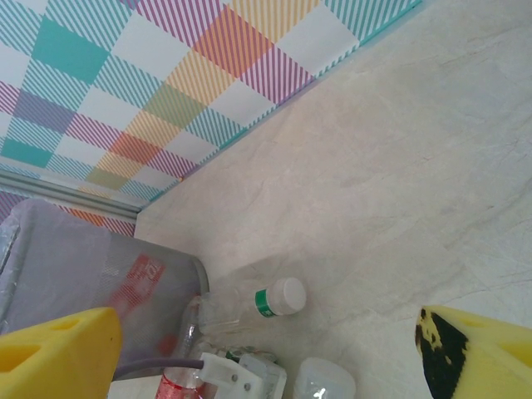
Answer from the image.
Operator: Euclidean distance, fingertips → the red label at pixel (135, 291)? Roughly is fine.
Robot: The gap is 43 cm.
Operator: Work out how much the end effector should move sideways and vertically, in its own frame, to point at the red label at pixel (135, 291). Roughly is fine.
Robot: Move the gripper 19 cm to the left and 25 cm down.
